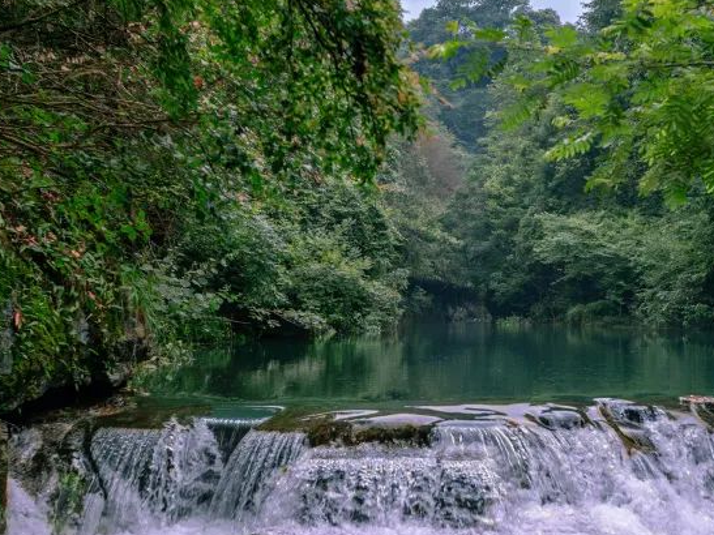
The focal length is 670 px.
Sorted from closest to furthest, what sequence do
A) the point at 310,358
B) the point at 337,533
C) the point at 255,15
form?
the point at 255,15 → the point at 337,533 → the point at 310,358

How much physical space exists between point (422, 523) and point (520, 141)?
115 feet

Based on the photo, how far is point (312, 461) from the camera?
7187 millimetres

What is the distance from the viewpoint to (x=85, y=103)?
4.76 m

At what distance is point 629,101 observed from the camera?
2.65 metres

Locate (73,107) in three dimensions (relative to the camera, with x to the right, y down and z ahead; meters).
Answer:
(-1.86, -1.05, 4.96)

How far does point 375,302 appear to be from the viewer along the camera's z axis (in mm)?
21230

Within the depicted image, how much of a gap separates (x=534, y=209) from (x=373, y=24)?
35.6 meters

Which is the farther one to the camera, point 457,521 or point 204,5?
point 457,521

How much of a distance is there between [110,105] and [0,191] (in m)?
1.69

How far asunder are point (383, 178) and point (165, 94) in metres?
23.4

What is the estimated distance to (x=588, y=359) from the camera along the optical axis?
18515mm

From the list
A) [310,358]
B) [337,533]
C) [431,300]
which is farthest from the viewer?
[431,300]

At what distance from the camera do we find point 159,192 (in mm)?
5762

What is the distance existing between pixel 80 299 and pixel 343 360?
10.9 metres

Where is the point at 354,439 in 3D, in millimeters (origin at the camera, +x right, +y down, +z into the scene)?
(-9, 1933, 7509)

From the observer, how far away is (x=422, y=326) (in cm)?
3864

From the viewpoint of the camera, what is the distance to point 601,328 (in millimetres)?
32244

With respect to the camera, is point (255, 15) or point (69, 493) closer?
point (255, 15)

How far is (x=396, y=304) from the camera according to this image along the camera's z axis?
25.3 meters

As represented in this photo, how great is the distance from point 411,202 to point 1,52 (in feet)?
90.3

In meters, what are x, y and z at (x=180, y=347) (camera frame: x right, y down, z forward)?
(-2.92, 1.40, 11.93)

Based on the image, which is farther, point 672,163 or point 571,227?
point 571,227
